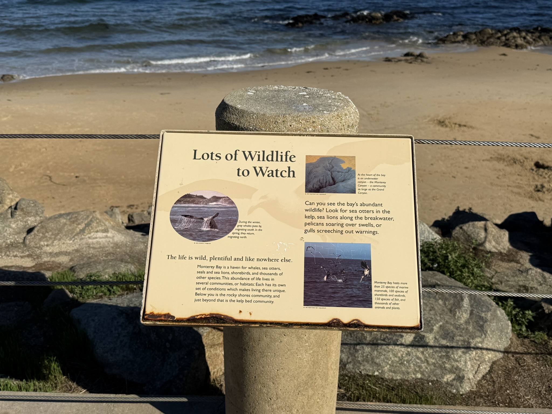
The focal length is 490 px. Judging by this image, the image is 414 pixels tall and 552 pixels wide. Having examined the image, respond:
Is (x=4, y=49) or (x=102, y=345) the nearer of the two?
(x=102, y=345)

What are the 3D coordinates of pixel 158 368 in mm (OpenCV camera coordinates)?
(-738, 1015, 3059)

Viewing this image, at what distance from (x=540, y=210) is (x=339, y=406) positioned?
5.87m

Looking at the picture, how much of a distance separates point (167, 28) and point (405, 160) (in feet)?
73.7

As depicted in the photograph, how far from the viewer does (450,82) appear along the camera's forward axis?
13.8 meters

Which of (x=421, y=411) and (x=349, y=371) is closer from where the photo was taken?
(x=421, y=411)

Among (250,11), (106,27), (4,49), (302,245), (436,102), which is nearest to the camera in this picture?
(302,245)

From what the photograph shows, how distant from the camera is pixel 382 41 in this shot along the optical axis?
72.9 feet

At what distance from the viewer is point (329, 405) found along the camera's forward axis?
7.93ft

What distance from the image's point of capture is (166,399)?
2676 millimetres

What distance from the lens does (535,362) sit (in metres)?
3.34

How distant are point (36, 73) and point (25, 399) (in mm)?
14928

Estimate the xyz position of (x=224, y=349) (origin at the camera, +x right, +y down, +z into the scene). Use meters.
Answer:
(-0.25, 0.71, 2.41)

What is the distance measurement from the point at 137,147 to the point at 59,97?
429 centimetres

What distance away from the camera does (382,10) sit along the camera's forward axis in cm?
2998

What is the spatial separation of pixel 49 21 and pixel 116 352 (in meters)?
22.4

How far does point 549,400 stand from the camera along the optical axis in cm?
303

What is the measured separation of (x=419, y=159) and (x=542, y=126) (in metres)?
3.16

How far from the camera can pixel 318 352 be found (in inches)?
88.2

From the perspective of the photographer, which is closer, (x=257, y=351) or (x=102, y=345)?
(x=257, y=351)

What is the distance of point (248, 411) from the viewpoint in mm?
2375

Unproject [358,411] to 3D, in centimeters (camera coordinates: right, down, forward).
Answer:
(47, 115, 273)

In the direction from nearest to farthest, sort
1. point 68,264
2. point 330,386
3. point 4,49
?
1. point 330,386
2. point 68,264
3. point 4,49
